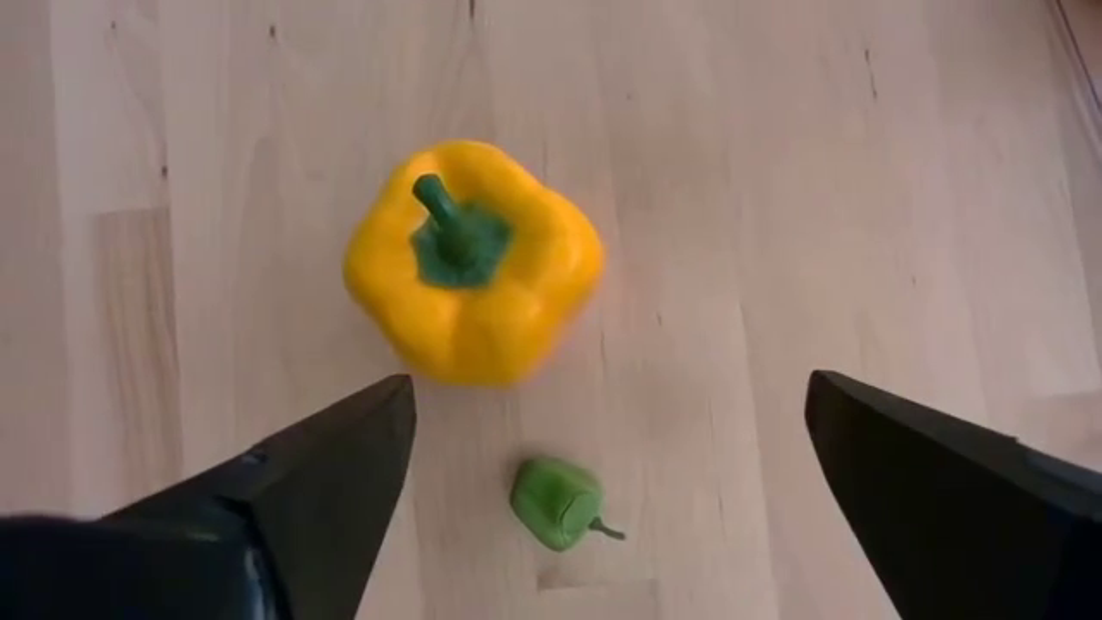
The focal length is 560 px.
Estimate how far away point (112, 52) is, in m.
0.232
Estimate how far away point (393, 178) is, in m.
0.161
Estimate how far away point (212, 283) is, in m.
0.227
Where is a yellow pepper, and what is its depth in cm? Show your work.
Position in the image: (474, 259)
Opposite edges: (377, 199), (560, 334)
Span in pixels = sqrt((560 - 377)^2 + (334 - 199)^2) = 227 px
Real span ≈ 6.4 cm
Distance from the camera = focal length * real span / span in pixels = 560 * 6.4 / 227 = 15.8 cm
